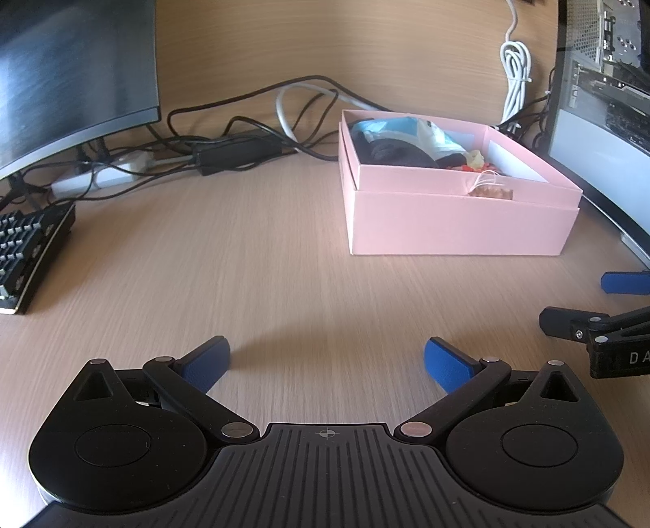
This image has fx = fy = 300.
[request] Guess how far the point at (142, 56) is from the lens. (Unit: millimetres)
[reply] Approximately 214 mm.
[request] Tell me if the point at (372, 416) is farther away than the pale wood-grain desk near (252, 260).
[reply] nope
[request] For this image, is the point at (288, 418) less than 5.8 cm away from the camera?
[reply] nope
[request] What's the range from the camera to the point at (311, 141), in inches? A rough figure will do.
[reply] The depth is 17 in.
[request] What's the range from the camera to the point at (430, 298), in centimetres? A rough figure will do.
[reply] 20 cm, roughly.
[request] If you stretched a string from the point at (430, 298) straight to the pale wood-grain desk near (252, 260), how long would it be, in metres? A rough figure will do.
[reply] ~0.13 m
